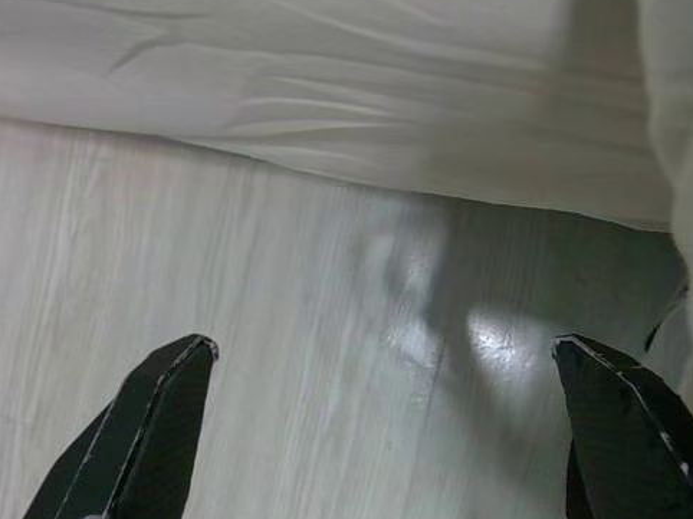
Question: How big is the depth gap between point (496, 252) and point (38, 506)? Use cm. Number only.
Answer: 42.7

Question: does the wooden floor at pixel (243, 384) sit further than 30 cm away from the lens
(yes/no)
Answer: Yes.

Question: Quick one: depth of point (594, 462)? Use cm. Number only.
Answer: 9.3

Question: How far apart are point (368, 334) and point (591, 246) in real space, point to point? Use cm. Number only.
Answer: 20.2

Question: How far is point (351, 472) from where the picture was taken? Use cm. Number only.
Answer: 52.0

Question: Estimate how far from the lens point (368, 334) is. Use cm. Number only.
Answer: 52.1

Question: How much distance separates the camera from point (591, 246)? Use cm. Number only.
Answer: 47.9

